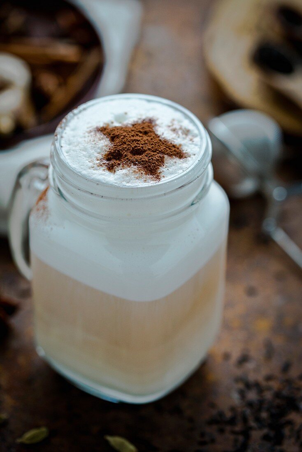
Measure the cocoa powder star located at [138, 148] for me, longest side. In centimeters, please. A rough figure will do. Don't use digits. -> four centimetres
Jaw opening for the glass mason jar mug located at [125, 273] in centimeters? A rough figure will do. Don't use digits. -> eight centimetres
Which one is physically bigger: the green cardamom pod located at [34, 435], or the glass mason jar mug located at [125, 273]? -> the glass mason jar mug
Looking at this photo, what's the depth of the glass mason jar mug located at [125, 273] in centimeters? A rough figure will do. Don't use digits. -> thirty-four centimetres
Which object has the greater depth, the cinnamon stick located at [72, 85] or the green cardamom pod located at [34, 435]? -> the cinnamon stick
What's the length of the vector from the green cardamom pod located at [34, 435] to the glass mason jar mug located at [125, 273] in centimeters? A rough figure will do. Don't use digits. -> ten centimetres
